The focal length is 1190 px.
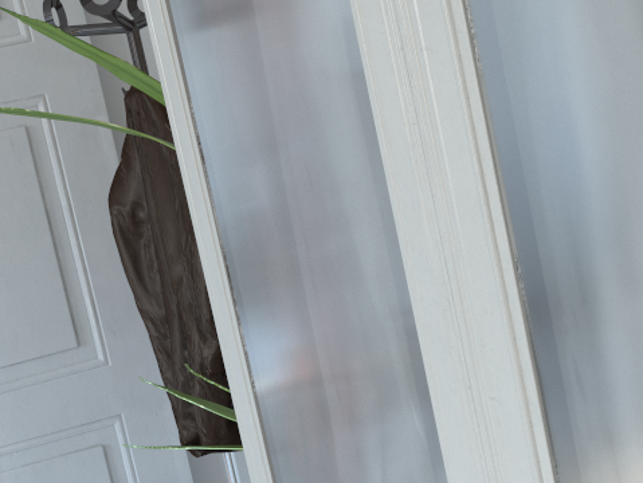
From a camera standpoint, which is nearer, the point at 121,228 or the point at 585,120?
the point at 121,228

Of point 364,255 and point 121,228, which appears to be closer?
point 121,228

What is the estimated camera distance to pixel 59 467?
8.34 feet

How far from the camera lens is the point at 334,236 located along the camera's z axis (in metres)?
3.27

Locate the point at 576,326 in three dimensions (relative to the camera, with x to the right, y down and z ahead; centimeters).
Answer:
(59, 20, 287)

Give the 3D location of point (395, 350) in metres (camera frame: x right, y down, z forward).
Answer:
(0.19, 0.29, 3.16)

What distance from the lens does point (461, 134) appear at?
57cm

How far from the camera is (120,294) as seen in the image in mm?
2585

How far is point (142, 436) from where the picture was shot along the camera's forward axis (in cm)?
261

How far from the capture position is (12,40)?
2492mm

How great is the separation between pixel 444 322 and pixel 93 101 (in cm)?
203

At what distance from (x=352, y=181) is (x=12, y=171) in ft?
3.47

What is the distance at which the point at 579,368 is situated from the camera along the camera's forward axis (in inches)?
112

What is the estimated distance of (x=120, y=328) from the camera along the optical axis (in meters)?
2.58

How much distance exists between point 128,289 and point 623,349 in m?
1.13

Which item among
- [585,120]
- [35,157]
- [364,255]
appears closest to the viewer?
[35,157]

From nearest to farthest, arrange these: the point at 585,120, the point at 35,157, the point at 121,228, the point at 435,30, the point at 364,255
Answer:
the point at 435,30 < the point at 121,228 < the point at 35,157 < the point at 585,120 < the point at 364,255

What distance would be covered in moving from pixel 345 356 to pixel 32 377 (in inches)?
39.1

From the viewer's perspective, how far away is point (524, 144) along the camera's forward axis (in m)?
2.98

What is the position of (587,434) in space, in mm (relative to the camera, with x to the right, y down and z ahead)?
(604, 444, 2804)

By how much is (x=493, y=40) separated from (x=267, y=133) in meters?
0.67

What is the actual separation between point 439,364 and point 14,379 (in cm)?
201
